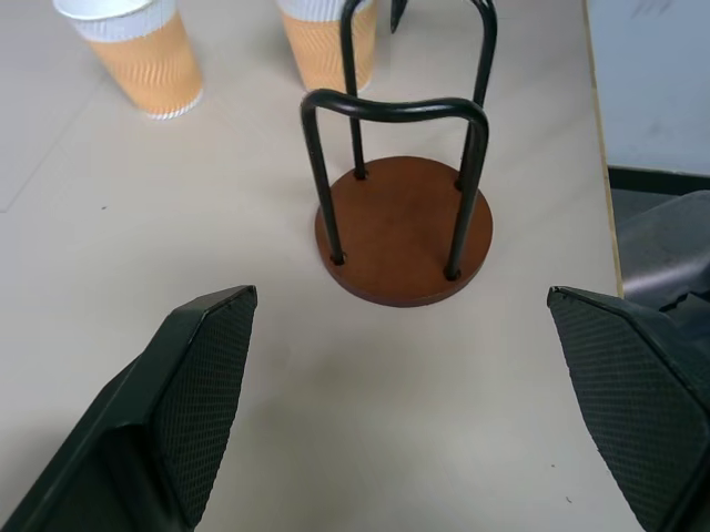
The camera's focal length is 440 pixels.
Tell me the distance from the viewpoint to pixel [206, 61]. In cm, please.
Approximately 36.5 cm.
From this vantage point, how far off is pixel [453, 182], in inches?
Maybe 10.6 in.
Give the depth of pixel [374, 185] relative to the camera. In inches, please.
I'd say 10.8 in.
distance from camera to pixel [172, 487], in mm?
Roughly 64 mm.
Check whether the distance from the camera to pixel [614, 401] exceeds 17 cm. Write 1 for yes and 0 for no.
0
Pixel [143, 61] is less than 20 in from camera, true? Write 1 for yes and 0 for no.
1
